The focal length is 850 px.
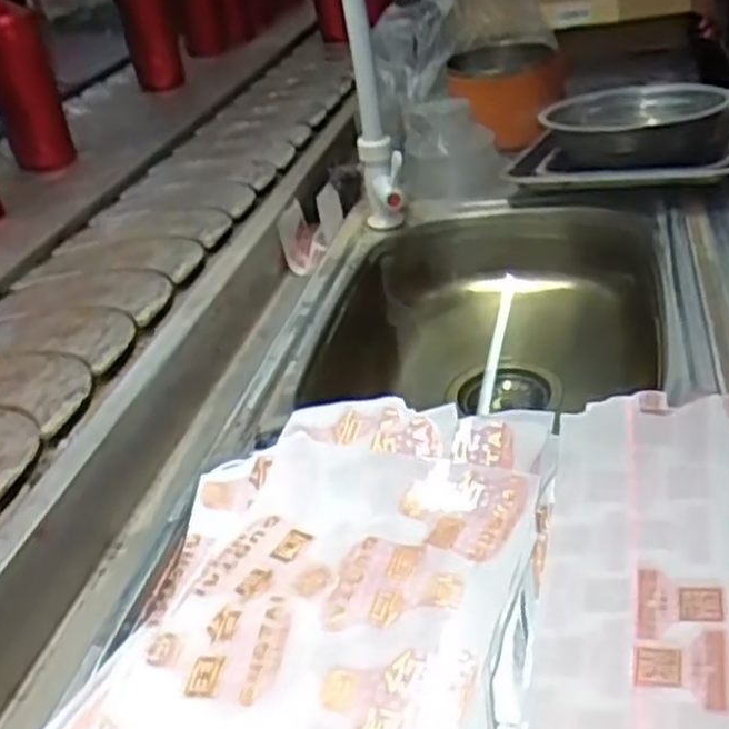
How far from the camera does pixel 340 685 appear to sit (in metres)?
0.419

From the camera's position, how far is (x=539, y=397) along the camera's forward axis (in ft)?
2.390

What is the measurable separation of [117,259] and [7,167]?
1.238ft

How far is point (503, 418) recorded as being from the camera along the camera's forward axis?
542 mm

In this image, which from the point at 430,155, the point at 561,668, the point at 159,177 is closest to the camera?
the point at 561,668

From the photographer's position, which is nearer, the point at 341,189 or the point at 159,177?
the point at 341,189

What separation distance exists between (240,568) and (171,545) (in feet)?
0.160

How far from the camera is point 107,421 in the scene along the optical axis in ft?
2.012

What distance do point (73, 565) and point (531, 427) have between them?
0.305m

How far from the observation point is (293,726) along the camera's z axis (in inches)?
15.90

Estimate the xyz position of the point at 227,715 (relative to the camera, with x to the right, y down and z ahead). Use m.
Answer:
(-0.067, 0.172, 0.418)

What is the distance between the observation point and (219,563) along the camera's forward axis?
20.18 inches

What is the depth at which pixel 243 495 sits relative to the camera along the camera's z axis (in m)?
0.561

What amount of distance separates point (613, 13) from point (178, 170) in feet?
2.359

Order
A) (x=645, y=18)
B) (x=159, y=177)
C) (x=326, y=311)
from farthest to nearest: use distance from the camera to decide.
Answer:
(x=645, y=18) > (x=159, y=177) > (x=326, y=311)

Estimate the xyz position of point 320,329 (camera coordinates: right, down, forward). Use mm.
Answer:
(-37, -30, 771)

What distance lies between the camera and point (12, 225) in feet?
3.185

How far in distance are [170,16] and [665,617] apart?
1.454 m

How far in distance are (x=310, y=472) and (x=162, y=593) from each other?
117 mm

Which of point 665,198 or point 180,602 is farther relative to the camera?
point 665,198

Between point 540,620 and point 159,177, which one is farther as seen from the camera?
point 159,177

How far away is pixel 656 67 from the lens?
4.523ft

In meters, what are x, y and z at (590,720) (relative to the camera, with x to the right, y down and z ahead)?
(0.103, 0.163, 0.370)
